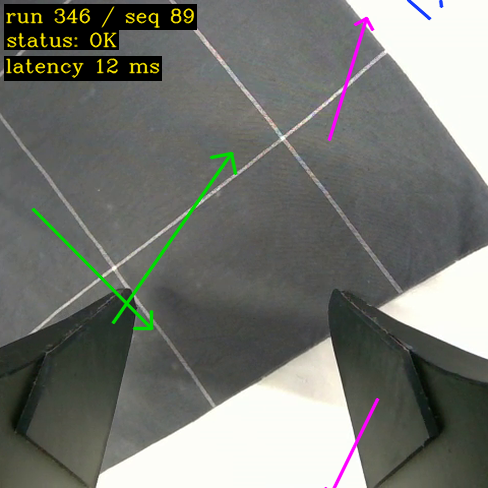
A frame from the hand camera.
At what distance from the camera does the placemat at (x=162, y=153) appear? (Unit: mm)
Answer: 165mm
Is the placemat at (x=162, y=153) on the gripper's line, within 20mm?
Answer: no
